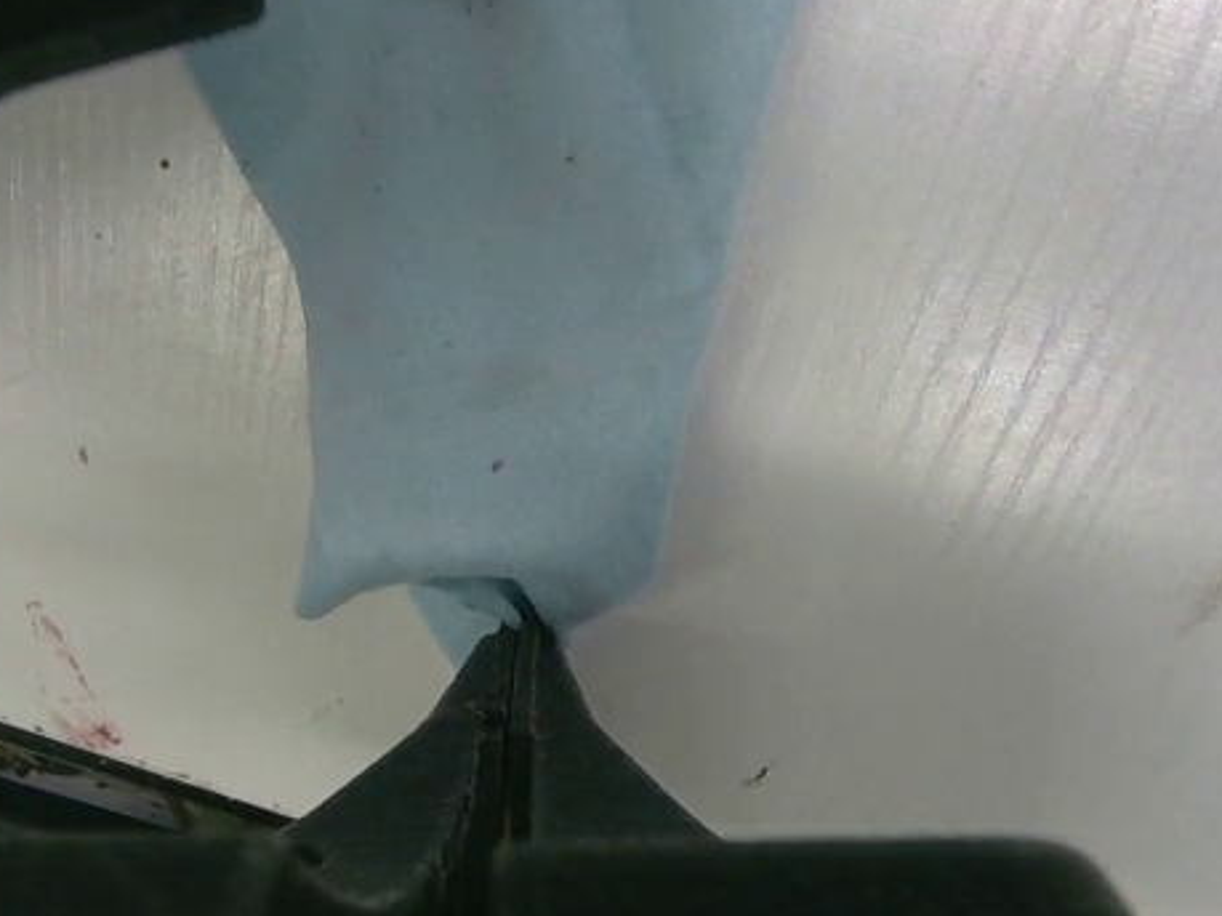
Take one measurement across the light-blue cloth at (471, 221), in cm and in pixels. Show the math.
True size ≈ 6.1 cm
Edge pixels: (240, 160), (718, 287)
Size in the image = √((718 − 240)² + (287 − 160)²) = 495 px
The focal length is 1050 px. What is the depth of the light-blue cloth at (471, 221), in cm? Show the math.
Depth = focal length × true size / size in the image = 1050 × 6.1 / 495 = 12.9 cm
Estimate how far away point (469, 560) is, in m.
0.14
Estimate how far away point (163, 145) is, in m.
0.13
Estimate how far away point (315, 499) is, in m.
0.15
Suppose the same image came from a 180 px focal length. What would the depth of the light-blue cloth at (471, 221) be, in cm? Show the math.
Depth = focal length × true size / size in the image = 180 × 6.1 / 495 = 2.2 cm
